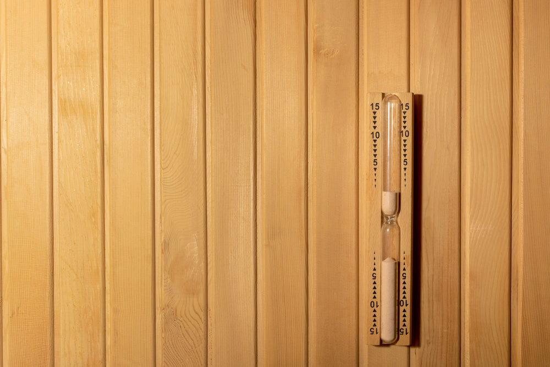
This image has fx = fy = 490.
| the sand timer z distance from camera | 56.0cm |
| the hourglass @ (385, 218) distance from lens | 56.8cm |
| lens-to-point (195, 176) distance | 58.4cm |
| point (341, 149) depth (from camera) | 58.3cm |
| the sand timer @ (391, 213) ↔ the hourglass @ (385, 218) distance | 1.1cm |
| distance camera to point (26, 315) | 58.5cm |
| depth reading for point (411, 37) | 58.0cm |
